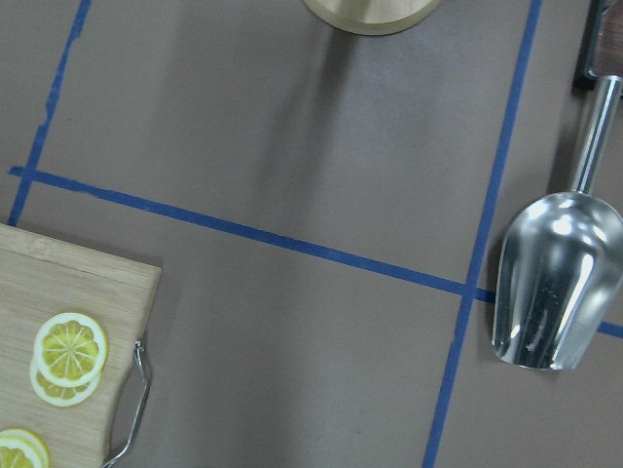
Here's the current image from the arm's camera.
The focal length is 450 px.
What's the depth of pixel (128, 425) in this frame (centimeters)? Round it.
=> 38
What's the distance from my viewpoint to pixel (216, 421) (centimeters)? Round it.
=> 38
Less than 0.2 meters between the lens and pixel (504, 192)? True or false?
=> False
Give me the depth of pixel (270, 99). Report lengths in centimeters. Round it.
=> 40
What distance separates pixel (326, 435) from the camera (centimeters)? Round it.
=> 38
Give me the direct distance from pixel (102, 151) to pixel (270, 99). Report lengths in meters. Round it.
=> 0.16
